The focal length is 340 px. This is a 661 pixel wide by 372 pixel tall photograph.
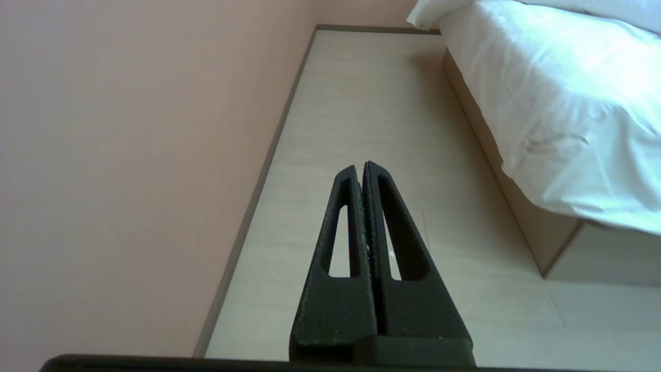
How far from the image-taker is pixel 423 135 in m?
1.451

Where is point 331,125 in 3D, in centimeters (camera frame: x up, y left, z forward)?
(29.0, 0.0, 149.7)

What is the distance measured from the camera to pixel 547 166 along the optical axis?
66.3cm

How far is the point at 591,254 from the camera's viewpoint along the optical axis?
83.3 cm

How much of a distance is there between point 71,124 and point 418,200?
0.991m

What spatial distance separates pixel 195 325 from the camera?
27.52 inches

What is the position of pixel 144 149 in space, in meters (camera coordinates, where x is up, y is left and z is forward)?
(0.061, 0.274, 0.489)

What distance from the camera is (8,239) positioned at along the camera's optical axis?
0.294 meters

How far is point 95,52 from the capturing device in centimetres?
38.4

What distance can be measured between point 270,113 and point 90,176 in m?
0.918

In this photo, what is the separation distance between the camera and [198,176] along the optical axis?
0.679 meters

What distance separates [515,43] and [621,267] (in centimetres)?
63.8

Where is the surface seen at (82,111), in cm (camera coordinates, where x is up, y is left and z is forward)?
(8.8, 27.6, 36.9)

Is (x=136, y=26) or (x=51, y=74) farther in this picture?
(x=136, y=26)

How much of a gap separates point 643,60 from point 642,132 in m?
0.169

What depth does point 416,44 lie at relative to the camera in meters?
2.305

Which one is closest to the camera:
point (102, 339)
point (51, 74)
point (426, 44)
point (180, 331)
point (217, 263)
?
point (51, 74)

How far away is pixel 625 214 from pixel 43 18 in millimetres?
952

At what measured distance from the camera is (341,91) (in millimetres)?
1751

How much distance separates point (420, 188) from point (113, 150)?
3.195ft

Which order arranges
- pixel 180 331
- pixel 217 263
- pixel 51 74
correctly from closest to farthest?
pixel 51 74, pixel 180 331, pixel 217 263

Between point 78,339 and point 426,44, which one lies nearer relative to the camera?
point 78,339

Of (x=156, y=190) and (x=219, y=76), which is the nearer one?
(x=156, y=190)
